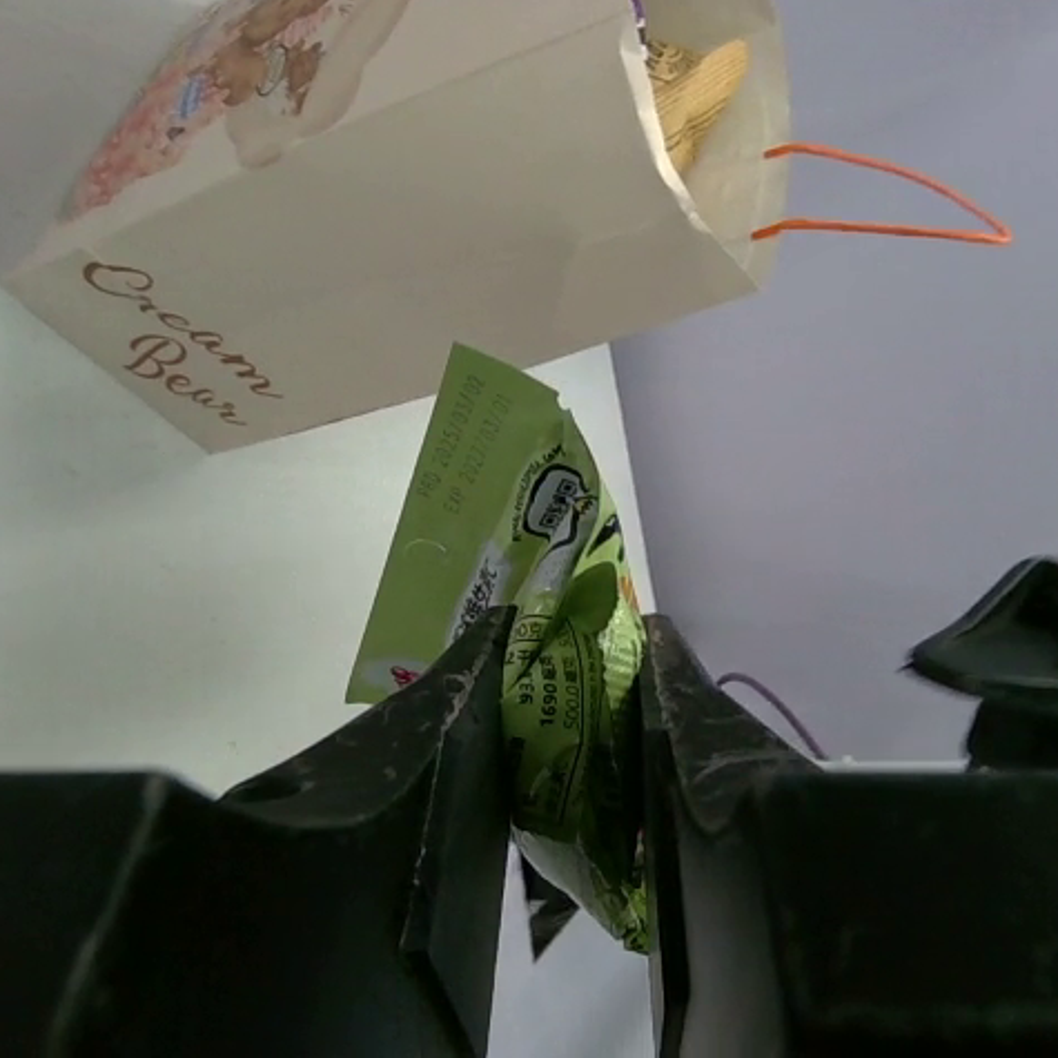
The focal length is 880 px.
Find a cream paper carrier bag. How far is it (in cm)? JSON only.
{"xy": [357, 179], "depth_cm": 26.9}
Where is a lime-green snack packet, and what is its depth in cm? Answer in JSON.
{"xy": [506, 517], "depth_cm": 13.9}
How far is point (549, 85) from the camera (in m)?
0.234
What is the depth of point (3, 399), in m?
0.326
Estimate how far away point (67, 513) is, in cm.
34.3
